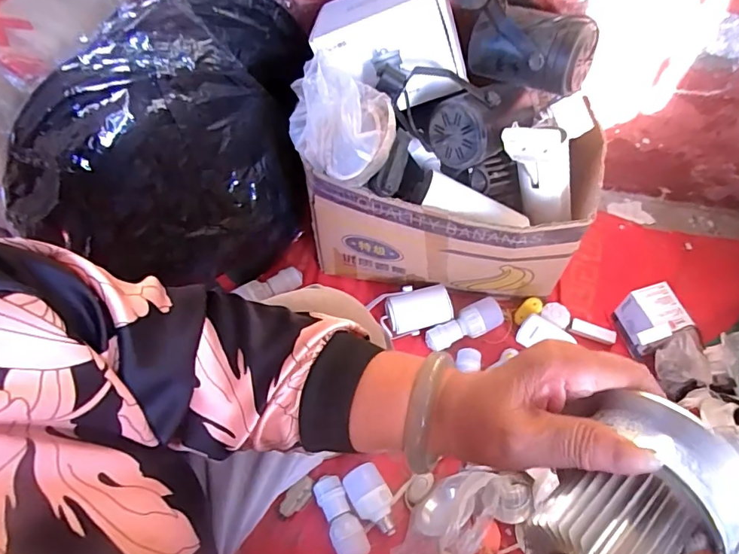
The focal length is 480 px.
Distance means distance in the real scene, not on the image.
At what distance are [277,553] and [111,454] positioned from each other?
566mm

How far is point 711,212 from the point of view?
987mm

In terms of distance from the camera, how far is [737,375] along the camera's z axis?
712mm

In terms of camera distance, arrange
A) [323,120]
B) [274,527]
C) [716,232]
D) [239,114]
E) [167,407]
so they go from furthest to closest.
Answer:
[716,232] → [239,114] → [274,527] → [323,120] → [167,407]

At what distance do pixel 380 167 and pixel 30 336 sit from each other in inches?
20.50

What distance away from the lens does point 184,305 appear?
0.323 m

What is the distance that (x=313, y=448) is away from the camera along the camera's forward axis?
1.041 ft

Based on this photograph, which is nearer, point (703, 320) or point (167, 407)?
point (167, 407)

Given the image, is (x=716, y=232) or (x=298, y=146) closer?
(x=298, y=146)

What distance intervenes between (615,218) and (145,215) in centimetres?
90.9

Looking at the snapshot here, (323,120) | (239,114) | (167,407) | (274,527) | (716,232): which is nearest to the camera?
(167,407)

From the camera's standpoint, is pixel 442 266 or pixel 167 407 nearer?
pixel 167 407

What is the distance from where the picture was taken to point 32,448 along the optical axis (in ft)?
0.705

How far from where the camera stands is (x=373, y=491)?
70.9 centimetres

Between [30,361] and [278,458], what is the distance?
244 mm

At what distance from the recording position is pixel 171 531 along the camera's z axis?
0.902ft

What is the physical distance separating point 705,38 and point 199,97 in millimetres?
774

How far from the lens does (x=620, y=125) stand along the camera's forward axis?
874 mm

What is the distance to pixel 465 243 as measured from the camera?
0.728m

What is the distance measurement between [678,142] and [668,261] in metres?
0.238

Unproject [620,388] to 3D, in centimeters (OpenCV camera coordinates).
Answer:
(11.9, 5.3, 21.6)

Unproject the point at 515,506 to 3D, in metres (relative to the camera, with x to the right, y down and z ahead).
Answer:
(0.223, 0.348, 0.695)

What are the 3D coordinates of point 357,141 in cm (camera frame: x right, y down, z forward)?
(-1.3, -17.8, 64.8)
